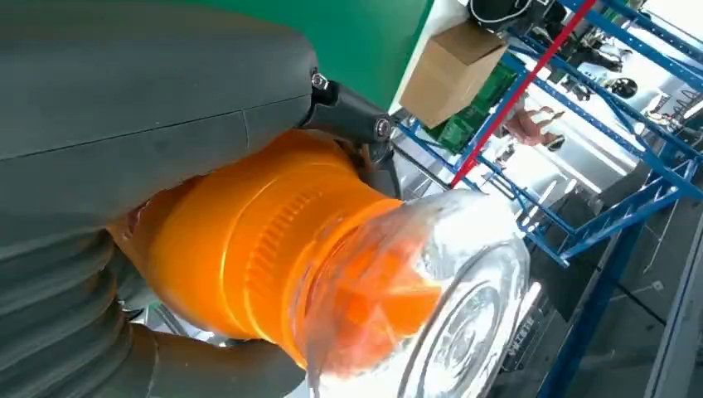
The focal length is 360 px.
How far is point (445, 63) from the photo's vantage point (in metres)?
0.86

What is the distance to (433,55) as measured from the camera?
86.3cm
